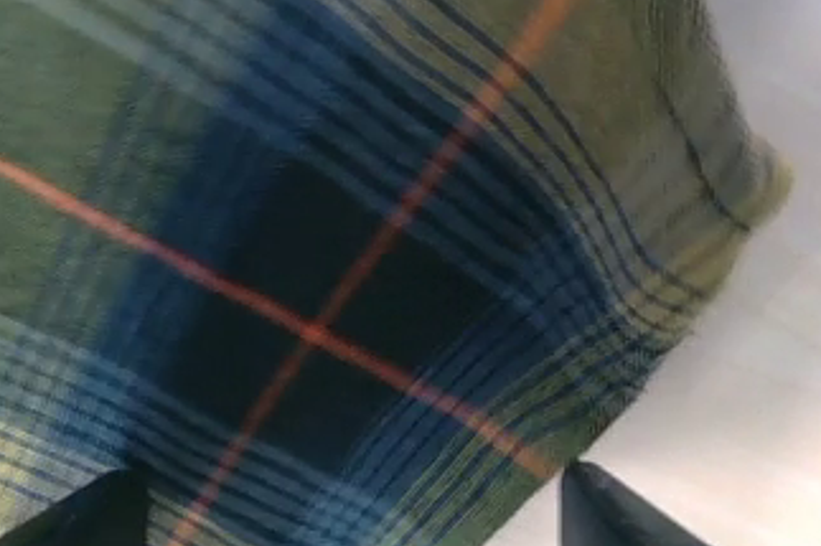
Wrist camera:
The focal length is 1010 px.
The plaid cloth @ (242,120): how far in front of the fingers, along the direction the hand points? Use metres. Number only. 0.015
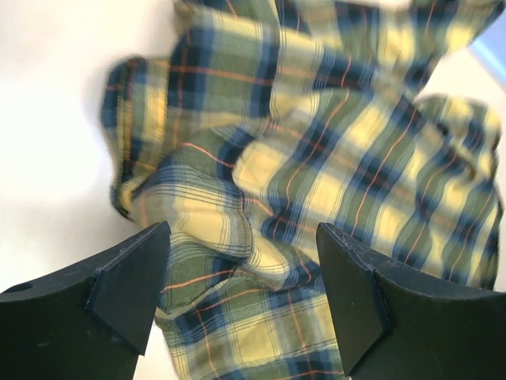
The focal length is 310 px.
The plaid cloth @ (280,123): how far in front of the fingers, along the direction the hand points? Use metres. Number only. 0.189
